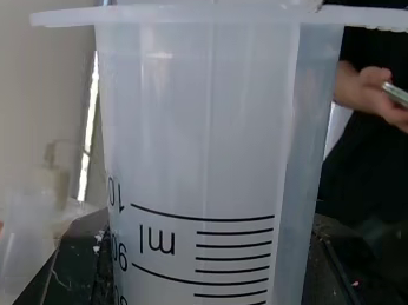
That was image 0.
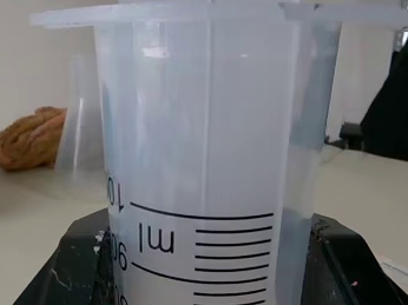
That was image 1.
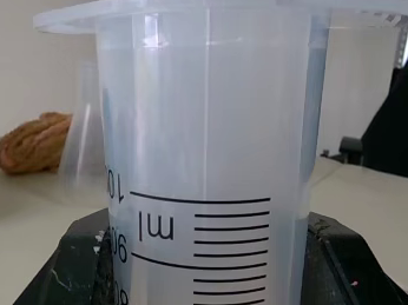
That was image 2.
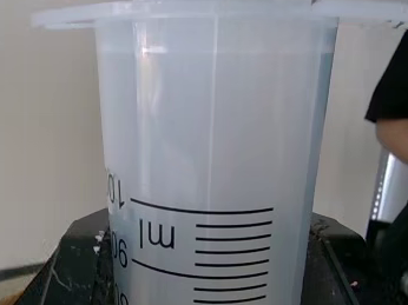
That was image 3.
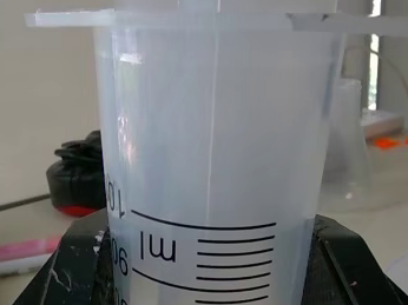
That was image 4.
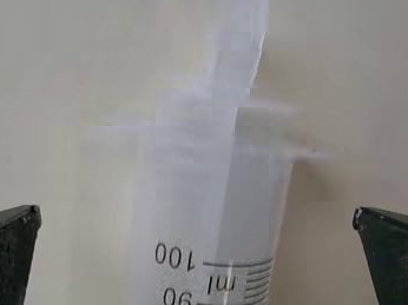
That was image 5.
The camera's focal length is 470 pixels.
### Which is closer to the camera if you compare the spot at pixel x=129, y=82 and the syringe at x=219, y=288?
syringe at x=219, y=288

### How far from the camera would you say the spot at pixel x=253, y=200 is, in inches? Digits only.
4.0

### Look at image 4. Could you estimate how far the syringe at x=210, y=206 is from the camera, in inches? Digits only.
2.7

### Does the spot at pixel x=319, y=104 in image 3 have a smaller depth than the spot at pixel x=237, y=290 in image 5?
yes

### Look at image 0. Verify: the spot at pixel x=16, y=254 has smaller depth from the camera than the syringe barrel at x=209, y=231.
no

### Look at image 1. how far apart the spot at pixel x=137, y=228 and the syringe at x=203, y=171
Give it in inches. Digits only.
0.6

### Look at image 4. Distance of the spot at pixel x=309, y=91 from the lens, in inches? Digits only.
2.7

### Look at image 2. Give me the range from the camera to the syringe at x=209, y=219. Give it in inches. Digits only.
2.8

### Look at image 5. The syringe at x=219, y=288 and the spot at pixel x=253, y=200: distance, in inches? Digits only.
0.8

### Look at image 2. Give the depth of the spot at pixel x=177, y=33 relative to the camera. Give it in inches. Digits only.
2.8

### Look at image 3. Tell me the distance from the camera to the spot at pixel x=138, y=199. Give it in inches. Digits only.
2.8

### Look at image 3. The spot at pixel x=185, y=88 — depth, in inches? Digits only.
2.6

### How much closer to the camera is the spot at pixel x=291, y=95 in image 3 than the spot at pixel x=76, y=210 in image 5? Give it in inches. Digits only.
1.9

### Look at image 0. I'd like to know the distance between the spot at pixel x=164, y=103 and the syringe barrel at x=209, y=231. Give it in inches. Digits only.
0.8

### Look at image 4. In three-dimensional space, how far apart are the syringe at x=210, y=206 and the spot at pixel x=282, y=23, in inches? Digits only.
1.1

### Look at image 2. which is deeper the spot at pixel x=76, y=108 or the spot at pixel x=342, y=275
spot at pixel x=76, y=108

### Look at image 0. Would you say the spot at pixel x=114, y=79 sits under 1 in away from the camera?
no

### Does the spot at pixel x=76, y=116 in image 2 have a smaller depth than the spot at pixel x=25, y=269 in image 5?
no

